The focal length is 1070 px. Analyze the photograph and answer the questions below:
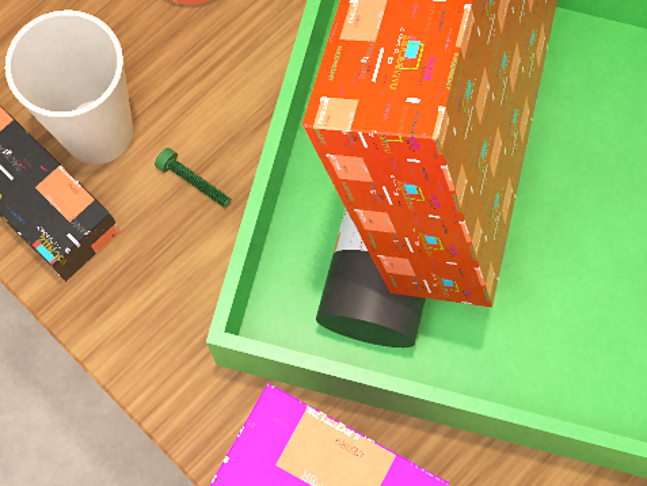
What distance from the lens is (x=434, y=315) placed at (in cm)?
65.8

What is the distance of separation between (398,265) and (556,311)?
0.157 metres

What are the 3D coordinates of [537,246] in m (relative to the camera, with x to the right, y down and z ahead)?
(0.135, 0.002, 0.672)

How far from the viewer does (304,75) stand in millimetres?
651

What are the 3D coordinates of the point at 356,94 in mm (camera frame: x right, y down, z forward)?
(13, -61, 439)

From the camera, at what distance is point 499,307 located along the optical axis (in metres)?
0.661

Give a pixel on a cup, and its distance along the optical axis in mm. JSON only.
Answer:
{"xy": [72, 79], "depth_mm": 664}

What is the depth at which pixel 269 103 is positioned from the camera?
69.9 centimetres

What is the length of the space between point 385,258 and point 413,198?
0.077m

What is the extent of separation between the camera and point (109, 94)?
1.936ft

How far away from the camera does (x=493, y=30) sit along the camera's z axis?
0.488 metres

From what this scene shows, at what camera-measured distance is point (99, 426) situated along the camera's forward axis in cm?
135.4

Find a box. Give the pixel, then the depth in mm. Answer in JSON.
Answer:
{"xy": [436, 92], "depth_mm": 429}

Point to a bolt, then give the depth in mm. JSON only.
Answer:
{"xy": [187, 175], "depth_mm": 672}

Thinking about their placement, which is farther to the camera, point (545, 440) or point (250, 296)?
point (250, 296)

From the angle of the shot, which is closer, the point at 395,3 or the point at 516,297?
the point at 395,3

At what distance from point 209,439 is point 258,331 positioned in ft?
0.232

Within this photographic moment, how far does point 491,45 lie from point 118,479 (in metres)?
0.989

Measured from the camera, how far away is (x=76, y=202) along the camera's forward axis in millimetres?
638
